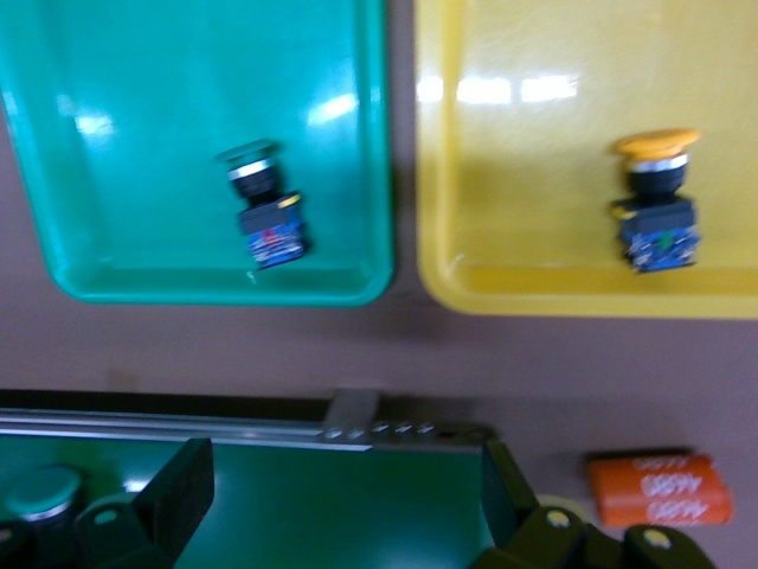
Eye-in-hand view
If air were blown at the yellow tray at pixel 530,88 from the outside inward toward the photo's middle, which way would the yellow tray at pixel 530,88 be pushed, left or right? Left.
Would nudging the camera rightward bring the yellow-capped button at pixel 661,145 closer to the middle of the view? Yes.
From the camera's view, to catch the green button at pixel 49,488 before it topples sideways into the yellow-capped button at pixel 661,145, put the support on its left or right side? Right.
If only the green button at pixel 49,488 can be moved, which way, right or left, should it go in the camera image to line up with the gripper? Right.
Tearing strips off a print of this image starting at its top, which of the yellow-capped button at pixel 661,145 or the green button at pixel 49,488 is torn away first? The yellow-capped button.
